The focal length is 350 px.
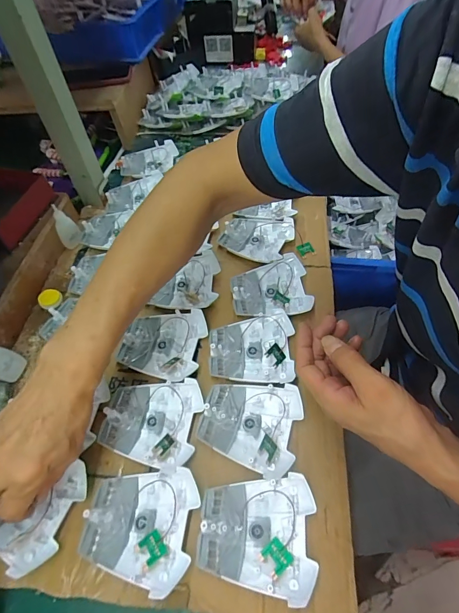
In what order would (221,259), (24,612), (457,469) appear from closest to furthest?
1. (457,469)
2. (24,612)
3. (221,259)

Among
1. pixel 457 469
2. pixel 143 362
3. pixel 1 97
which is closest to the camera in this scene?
pixel 457 469

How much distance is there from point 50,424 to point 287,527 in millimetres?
242

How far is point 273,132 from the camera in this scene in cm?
29.4

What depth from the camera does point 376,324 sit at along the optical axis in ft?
1.979

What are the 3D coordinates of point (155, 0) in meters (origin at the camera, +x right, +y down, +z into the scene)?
(-0.164, -0.685, 0.791)

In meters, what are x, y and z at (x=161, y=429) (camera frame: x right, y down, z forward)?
(-0.076, 0.141, 0.395)

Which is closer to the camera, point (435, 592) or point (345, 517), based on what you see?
point (345, 517)

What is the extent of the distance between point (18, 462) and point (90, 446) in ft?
0.360

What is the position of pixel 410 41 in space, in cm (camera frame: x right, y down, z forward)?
(11.5, -16.8, 22.0)

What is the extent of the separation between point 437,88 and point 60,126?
1.627ft

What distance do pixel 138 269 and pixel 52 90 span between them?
1.062ft

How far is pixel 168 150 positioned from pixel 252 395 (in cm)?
52.1

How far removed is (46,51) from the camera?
1.442ft

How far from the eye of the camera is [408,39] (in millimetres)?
221

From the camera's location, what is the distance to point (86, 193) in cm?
62.9

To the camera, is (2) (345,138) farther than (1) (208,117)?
No

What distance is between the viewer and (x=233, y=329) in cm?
46.2

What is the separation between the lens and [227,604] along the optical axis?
0.312m

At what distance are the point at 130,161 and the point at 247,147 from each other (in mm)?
433

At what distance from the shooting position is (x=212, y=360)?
44.0 cm

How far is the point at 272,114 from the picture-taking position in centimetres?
29.9
